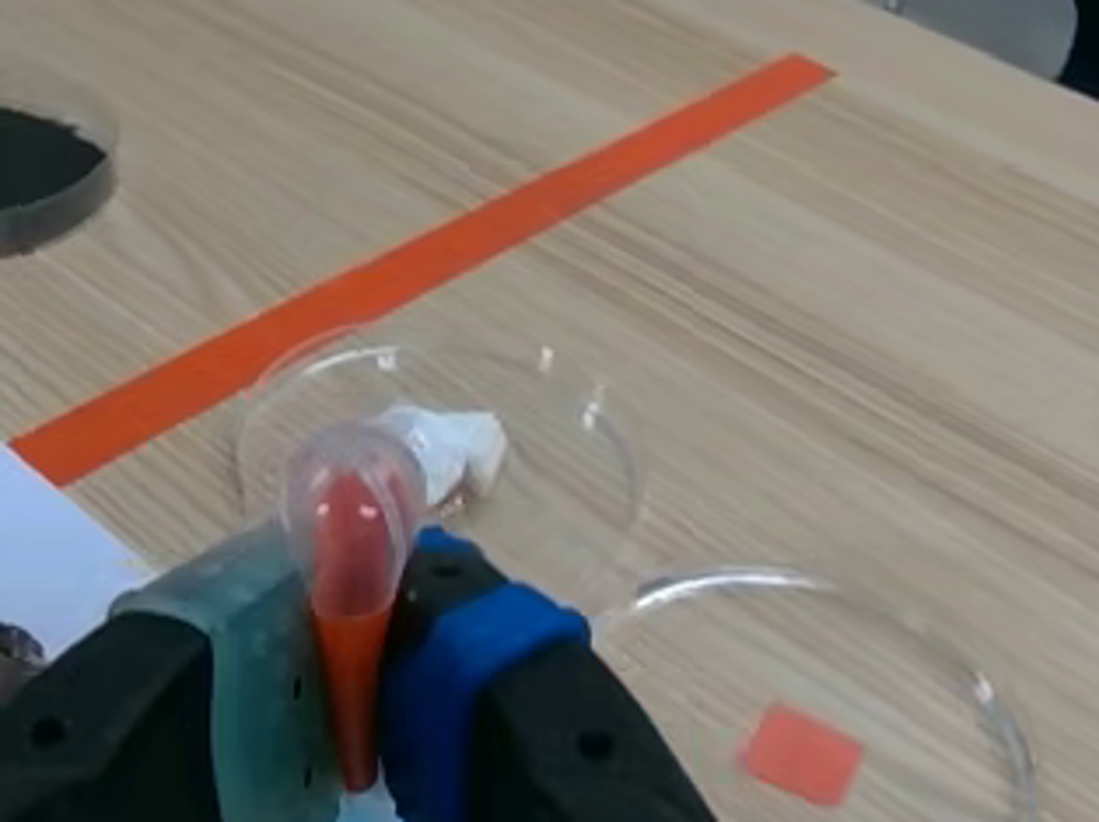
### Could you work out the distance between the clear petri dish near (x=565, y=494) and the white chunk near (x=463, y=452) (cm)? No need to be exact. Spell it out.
Three centimetres.

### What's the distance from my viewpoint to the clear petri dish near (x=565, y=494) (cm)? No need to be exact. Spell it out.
Thirty-one centimetres.

